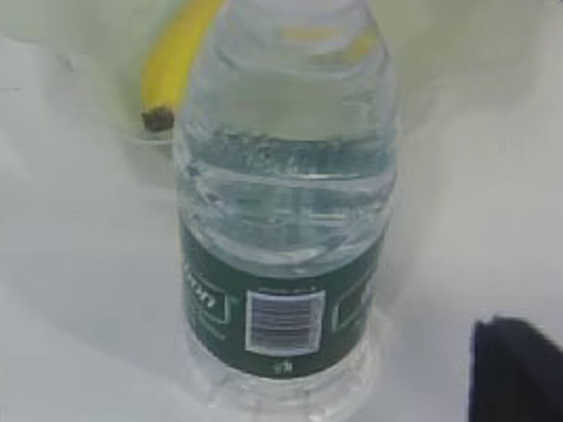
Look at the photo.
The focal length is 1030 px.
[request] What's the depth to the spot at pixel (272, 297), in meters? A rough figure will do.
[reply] 0.28
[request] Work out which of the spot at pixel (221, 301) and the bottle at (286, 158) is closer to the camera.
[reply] bottle at (286, 158)
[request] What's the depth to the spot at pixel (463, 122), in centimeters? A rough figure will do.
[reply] 42
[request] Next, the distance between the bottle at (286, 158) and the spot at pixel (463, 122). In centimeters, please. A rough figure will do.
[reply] 19
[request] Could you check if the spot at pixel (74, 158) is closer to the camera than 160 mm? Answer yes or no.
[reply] No.
